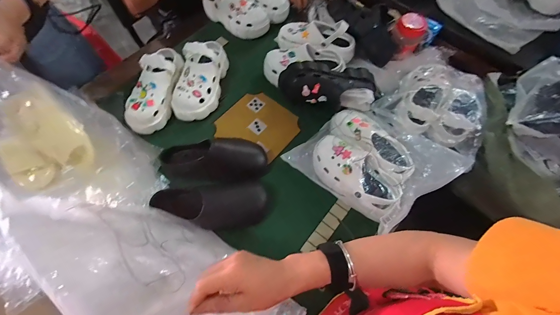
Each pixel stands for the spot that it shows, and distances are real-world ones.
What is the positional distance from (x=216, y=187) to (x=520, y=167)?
0.803m

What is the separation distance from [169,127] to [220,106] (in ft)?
0.547

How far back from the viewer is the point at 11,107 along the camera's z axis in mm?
581

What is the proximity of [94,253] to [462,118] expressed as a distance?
848mm

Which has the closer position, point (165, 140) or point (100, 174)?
point (100, 174)

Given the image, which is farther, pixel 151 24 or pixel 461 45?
pixel 151 24

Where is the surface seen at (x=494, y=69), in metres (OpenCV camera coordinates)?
(0.713, -0.293, 0.873)

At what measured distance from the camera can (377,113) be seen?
740 millimetres

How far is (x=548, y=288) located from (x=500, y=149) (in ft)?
2.398

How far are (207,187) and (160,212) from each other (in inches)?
4.69

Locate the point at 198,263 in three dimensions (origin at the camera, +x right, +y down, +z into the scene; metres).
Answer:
(-0.132, 0.171, 0.425)

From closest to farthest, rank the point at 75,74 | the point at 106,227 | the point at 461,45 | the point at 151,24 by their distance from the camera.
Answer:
the point at 106,227, the point at 75,74, the point at 461,45, the point at 151,24

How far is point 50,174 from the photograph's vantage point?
655 millimetres

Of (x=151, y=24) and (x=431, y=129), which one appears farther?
(x=151, y=24)

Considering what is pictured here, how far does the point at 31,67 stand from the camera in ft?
2.425

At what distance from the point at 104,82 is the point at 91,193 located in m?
0.380

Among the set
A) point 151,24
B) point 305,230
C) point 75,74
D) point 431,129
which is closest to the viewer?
point 305,230

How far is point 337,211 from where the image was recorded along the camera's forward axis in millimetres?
675

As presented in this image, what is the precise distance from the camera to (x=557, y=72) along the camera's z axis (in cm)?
71.3

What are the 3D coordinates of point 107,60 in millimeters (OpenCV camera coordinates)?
(-864, -489, 1315)

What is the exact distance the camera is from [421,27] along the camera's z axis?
819 mm

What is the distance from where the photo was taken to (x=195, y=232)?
522 millimetres

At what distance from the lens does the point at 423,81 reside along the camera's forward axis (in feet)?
2.513
